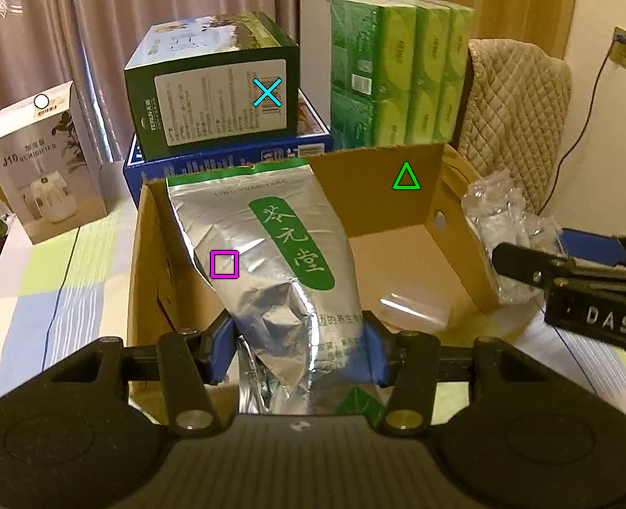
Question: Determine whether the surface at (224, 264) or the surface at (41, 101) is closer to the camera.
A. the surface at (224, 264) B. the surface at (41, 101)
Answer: A

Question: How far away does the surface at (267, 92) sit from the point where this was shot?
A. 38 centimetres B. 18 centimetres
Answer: A

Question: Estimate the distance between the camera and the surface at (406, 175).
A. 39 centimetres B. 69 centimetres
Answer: A

